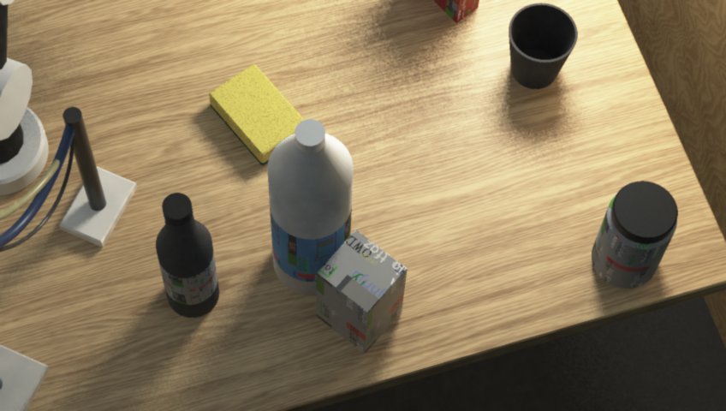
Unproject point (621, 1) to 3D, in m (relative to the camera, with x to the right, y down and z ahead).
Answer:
(0.424, -0.334, 2.586)

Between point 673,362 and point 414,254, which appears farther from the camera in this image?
point 673,362

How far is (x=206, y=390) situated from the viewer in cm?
175.4

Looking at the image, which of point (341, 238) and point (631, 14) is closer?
point (341, 238)

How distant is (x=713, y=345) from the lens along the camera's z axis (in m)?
2.545

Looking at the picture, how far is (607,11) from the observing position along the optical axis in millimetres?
1983

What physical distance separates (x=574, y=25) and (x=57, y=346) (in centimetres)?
70.6

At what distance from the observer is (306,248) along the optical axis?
1.689 m

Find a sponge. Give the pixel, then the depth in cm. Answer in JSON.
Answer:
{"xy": [255, 111], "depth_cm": 187.4}

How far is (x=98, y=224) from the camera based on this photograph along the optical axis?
71.72 inches

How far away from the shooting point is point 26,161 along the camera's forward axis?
183.2 centimetres

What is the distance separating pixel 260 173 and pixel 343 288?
0.255 metres

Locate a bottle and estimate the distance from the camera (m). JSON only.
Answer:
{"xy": [187, 259], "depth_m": 1.657}

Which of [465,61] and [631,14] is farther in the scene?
[631,14]

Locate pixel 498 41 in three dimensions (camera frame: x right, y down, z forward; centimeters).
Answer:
(16.8, -20.3, 196.0)

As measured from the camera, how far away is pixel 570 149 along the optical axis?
189.7 centimetres

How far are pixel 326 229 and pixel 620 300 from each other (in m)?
0.379

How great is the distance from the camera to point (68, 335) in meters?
1.778

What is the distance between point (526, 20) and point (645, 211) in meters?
0.318
